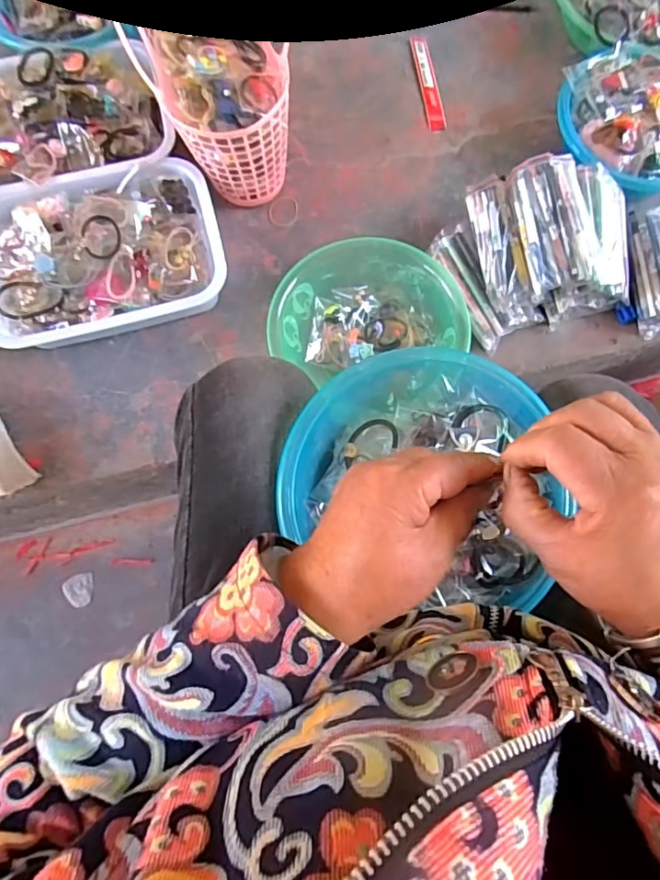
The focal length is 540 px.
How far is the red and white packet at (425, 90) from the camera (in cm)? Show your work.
Edge pixels: (416, 36), (439, 132)
Real size ≈ 15.1 cm
Apparent size = √((439 - 416)² + (132 - 36)²) = 99 px
Distance from the camera = focal length × real size / apparent size = 540 × 15.1 / 99 = 82.4 cm
